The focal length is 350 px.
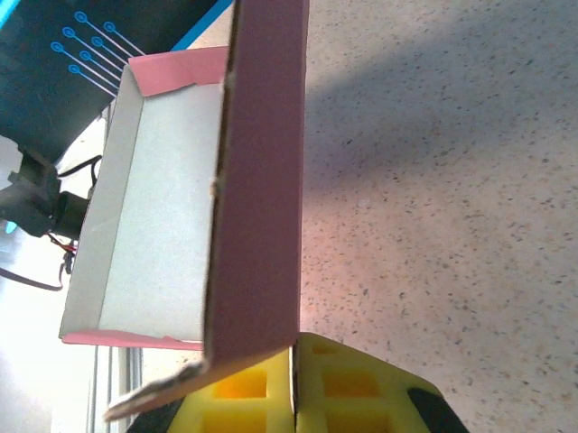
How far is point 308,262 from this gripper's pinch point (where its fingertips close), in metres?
0.203

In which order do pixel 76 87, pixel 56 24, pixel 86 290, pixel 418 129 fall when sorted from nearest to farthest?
pixel 86 290
pixel 418 129
pixel 56 24
pixel 76 87

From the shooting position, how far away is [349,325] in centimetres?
25.6

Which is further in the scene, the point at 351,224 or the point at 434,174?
the point at 351,224

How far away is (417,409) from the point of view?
0.187ft

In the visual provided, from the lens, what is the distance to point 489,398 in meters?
0.194

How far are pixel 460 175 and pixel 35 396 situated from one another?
0.586 metres

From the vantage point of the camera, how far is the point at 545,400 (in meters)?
0.180

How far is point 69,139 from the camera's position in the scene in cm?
76.1

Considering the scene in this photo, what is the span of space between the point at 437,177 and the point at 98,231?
0.236 meters

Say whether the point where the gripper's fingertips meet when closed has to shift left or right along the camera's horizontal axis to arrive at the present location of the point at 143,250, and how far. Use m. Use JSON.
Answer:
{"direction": "left", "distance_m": 0.097}

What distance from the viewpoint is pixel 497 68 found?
261mm

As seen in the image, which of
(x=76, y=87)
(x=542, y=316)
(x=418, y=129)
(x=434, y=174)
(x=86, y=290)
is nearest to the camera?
(x=542, y=316)

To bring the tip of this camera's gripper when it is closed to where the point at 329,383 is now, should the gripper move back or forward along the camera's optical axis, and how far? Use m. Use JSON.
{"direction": "back", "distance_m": 0.021}

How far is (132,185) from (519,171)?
10.23 inches

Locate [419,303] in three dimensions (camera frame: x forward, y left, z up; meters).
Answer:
(0.233, -0.086, -0.055)

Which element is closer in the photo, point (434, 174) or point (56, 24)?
point (434, 174)

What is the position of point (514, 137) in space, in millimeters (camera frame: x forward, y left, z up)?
(236, -151, 56)

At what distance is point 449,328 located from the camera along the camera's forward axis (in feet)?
0.715

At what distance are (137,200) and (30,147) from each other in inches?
27.50

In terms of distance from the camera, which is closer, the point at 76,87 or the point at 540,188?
the point at 540,188

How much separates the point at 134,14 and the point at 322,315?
618 mm

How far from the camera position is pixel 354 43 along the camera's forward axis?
0.361 meters

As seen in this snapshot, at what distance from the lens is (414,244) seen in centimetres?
24.9

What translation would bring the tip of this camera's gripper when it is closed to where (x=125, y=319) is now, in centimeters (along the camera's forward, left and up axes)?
(12.1, 10.2, -2.6)

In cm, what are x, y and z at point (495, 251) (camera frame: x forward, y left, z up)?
(21.8, -12.8, -1.9)

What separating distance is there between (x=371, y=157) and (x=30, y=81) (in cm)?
68.4
